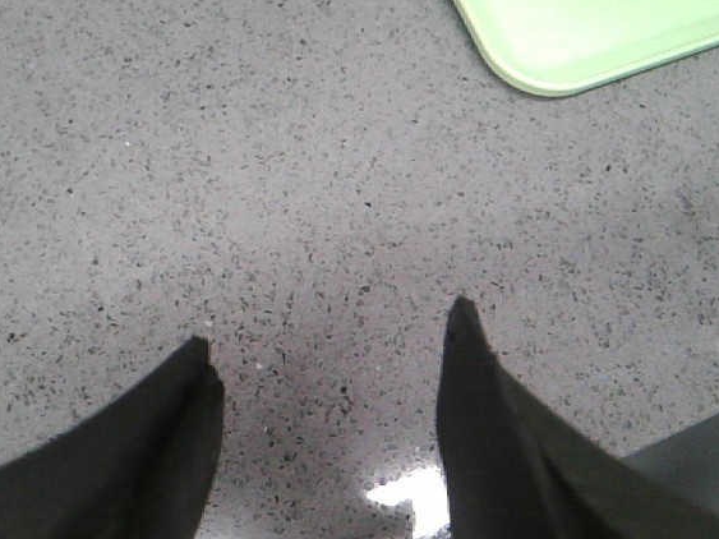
* **sensor-to-spot at (170,49) distance:** 11 in
* **the spot at (634,341) observed depth:** 10 in
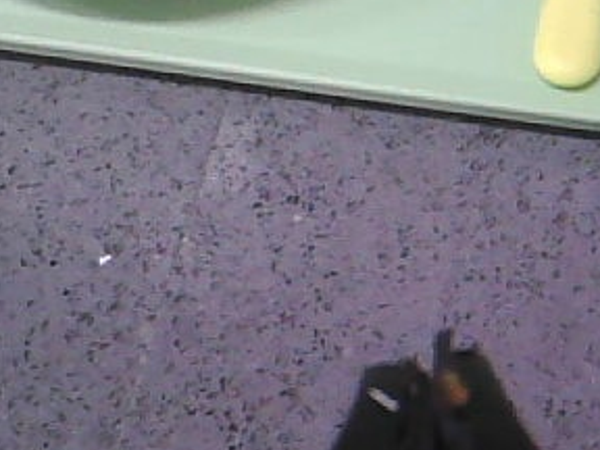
* **sensor-to-spot at (428,263) distance:** 11 in
* **the spot at (73,426) observed depth:** 11 in
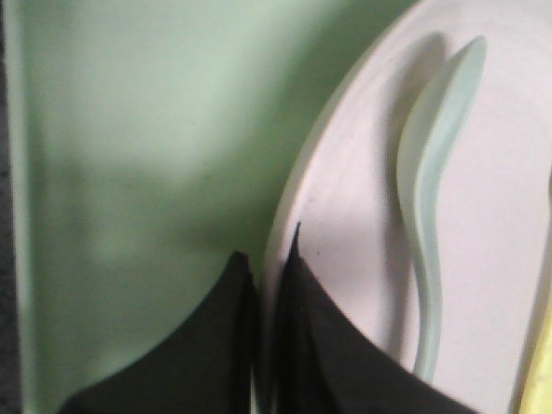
* **sensor-to-spot at (17,65) distance:** 4 in
* **the spot at (129,159) observed depth:** 5 in
